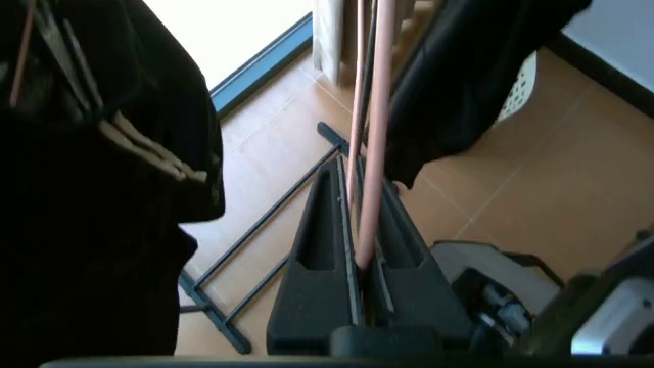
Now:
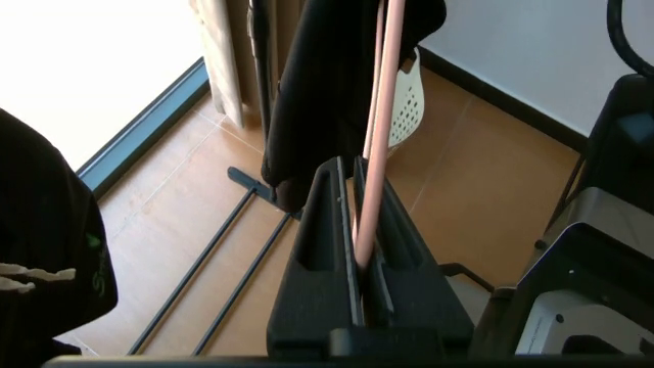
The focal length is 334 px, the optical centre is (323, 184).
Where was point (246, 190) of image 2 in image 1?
[332, 146]
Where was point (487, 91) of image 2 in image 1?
[616, 79]
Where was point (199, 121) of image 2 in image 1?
[298, 74]
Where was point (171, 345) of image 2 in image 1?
[247, 267]
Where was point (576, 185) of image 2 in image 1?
out of view
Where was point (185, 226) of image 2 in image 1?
[273, 169]
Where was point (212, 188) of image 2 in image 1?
[301, 139]
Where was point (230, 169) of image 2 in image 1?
[320, 123]
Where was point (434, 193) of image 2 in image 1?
[523, 182]
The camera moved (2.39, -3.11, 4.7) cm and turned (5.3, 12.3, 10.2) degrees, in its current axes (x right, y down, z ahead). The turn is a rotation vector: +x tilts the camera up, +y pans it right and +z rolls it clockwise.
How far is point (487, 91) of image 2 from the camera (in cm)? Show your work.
Match in image 1: (616, 79)
Lens distortion: small
Without the rotation = (616, 79) rotated by (-5.3, -12.3, -10.2) degrees = (486, 88)
Parallax in y = 88 - 91 = -3 px, too small to triangulate
Depth ~ 142.7 cm
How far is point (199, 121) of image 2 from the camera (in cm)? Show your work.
Match in image 1: (298, 74)
Lens distortion: small
Without the rotation = (298, 74) rotated by (-5.3, -12.3, -10.2) degrees = (208, 116)
Parallax in x = 208 - 199 = 9 px, too small to triangulate
Depth ~ 129.4 cm
